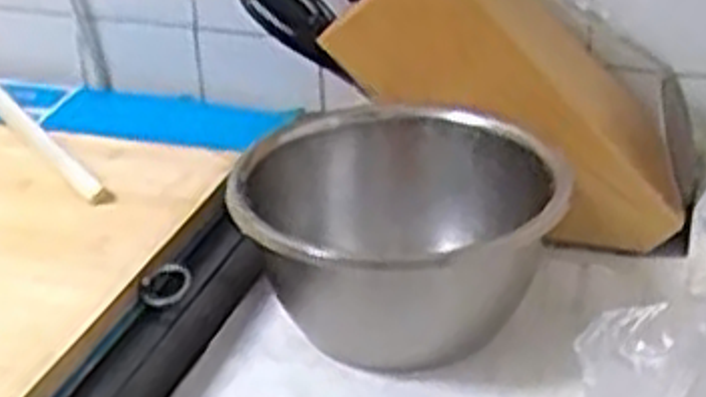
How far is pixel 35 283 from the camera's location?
65.5 cm

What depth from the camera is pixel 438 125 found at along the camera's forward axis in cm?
73.9

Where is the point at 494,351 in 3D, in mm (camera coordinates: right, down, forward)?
(83, 90, 696)

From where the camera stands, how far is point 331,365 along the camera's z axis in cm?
69.2

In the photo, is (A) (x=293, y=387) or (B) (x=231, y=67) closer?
(A) (x=293, y=387)

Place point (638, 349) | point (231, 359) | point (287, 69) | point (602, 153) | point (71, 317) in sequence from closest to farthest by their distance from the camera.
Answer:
point (638, 349), point (71, 317), point (231, 359), point (602, 153), point (287, 69)

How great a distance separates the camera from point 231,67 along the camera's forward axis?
2.996ft

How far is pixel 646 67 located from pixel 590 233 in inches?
4.52

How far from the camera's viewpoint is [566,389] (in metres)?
0.642

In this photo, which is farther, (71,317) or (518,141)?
(518,141)

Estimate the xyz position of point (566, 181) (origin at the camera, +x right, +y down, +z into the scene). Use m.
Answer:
(0.125, -0.010, 0.695)

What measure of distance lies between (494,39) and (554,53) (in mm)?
38

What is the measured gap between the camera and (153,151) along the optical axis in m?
0.801

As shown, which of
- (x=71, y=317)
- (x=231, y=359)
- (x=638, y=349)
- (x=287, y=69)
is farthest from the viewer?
(x=287, y=69)

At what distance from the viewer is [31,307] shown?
636 millimetres

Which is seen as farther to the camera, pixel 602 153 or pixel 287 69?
pixel 287 69

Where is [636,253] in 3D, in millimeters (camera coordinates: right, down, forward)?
(185, 36, 772)

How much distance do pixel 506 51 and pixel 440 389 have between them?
0.721 ft

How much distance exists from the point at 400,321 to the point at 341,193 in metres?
0.102

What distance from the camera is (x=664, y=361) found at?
0.502 metres

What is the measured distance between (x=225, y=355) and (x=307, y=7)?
270mm

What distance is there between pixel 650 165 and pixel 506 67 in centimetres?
11.3

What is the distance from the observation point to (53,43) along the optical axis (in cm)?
95.2
